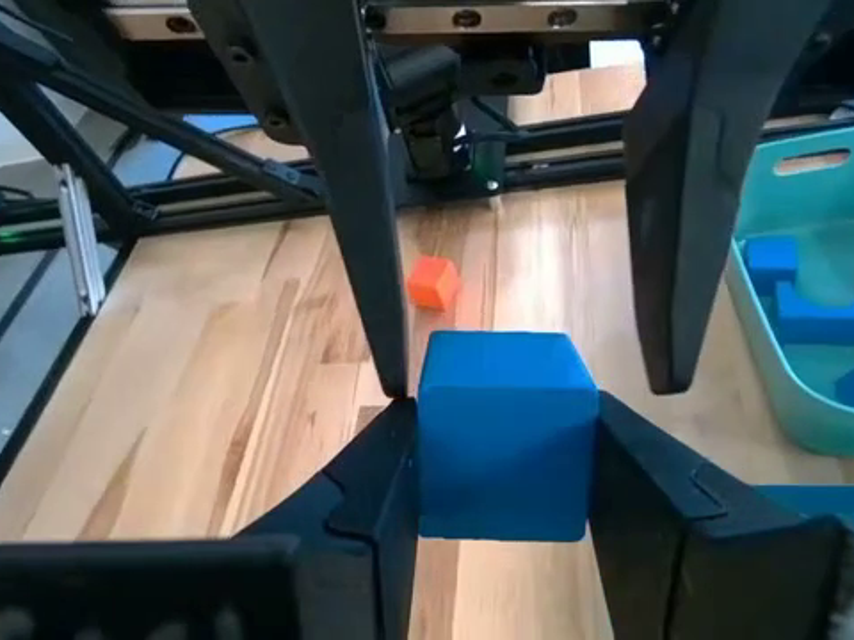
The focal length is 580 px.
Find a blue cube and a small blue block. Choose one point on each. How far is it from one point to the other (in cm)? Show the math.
Blue cube: pixel (771, 251), depth ≈ 39.2 cm
Small blue block: pixel (506, 393), depth ≈ 9.3 cm
Gap in the image plane ≈ 22.4 cm
Depth gap = 39.2 - 9.3 = 29.9 cm
Distance = √(gap in the image plane² + depth gap²) = √(22.4² + 29.9²) = 37.4 cm
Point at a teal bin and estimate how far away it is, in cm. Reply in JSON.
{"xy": [845, 189], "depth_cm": 40.3}
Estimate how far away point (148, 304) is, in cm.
57.6
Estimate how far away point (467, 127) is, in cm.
53.7
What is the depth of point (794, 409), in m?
0.311
